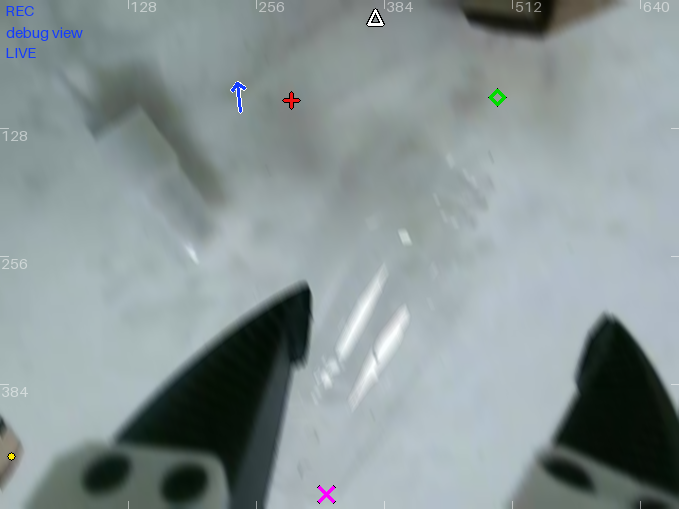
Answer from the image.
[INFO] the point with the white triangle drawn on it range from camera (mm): 134
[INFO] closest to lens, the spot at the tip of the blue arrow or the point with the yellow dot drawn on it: spot at the tip of the blue arrow
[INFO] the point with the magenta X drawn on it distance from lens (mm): 215
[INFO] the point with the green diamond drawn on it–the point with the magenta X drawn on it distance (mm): 178
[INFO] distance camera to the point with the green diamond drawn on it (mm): 143
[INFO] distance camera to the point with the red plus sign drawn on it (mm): 143
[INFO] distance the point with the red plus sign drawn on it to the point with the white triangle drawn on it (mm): 33
